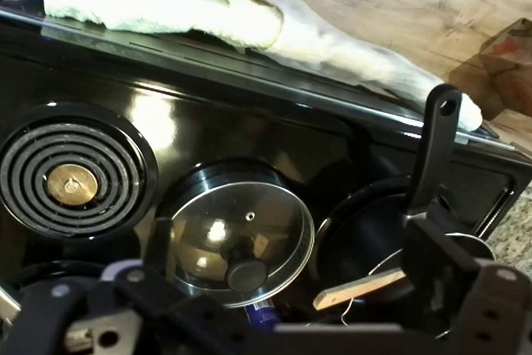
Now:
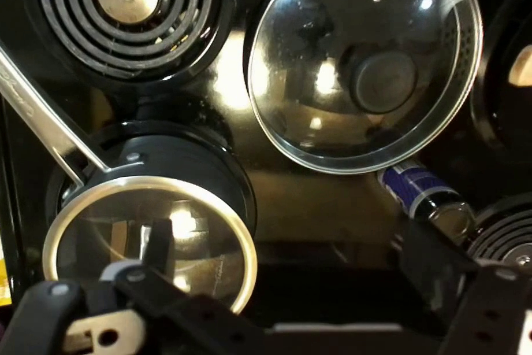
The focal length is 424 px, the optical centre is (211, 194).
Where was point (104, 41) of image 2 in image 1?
[48, 214]
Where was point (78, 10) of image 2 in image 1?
[31, 193]
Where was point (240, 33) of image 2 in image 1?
[152, 212]
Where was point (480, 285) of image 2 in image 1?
on the gripper
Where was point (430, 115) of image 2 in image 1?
[280, 271]
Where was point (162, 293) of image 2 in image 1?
on the gripper
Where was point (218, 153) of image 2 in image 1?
hidden
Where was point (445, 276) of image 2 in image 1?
on the gripper
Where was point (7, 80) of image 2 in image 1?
out of view
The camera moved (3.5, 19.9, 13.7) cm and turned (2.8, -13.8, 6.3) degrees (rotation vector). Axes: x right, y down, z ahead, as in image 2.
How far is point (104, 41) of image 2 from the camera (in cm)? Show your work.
Same point in image 1: (48, 214)
Lens distortion: small
Corrected for the turn = (48, 214) rotated by (-2.8, 13.8, -6.3) degrees = (161, 245)
Disparity in y = 245 - 41 = 204 px
Pixels from centre = 245 - 194 = 51 px
Depth = (focal length * move down - pixels from centre * move ahead) / disparity = (424 * 19.9 - 51 * 13.7) / 204 = (8437.6 - 698.7) / 204 = 7738.9 / 204 = 37.9 cm
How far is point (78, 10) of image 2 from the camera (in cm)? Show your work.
Same point in image 1: (31, 193)
Lens distortion: small
Corrected for the turn = (31, 193) rotated by (-2.8, 13.8, -6.3) degrees = (144, 226)
Disparity in y = 226 - 10 = 216 px
Pixels from centre = 226 - 194 = 32 px
Depth = (focal length * move down - pixels from centre * move ahead) / disparity = (424 * 19.9 - 32 * 13.7) / 216 = (8437.6 - 438.4) / 216 = 7999.2 / 216 = 37.0 cm
